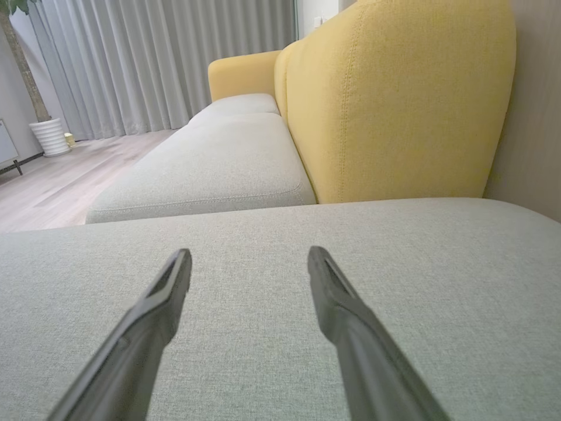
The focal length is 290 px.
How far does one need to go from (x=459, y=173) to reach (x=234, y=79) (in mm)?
2569

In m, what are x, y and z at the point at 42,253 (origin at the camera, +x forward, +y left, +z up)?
(0.377, 0.349, -0.062)

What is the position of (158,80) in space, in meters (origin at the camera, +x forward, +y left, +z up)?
(3.507, 1.505, 1.603)

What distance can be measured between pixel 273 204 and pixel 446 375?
477 millimetres

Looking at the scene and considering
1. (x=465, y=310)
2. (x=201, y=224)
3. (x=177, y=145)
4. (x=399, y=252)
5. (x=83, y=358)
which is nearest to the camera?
(x=83, y=358)

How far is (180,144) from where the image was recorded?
3.276ft

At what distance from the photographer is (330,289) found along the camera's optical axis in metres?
0.088

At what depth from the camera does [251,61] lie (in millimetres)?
2685

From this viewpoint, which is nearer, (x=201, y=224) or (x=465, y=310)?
(x=465, y=310)

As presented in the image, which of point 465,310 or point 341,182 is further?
point 341,182

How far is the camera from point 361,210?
453 mm

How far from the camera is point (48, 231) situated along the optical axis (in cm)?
46.6

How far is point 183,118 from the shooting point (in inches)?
145.50

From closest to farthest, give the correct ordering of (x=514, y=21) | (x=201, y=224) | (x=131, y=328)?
(x=131, y=328)
(x=201, y=224)
(x=514, y=21)

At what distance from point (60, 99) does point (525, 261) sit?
15.275ft

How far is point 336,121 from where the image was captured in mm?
564

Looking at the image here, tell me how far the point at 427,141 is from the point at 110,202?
67.9 centimetres

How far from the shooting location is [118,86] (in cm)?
348.8

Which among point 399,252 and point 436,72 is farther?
point 436,72

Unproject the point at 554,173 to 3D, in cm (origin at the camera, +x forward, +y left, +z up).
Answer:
(48.5, -42.4, 5.7)

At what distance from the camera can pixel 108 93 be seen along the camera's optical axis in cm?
350.0

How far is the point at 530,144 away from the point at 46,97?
173.86 inches

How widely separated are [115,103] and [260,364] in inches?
166.76
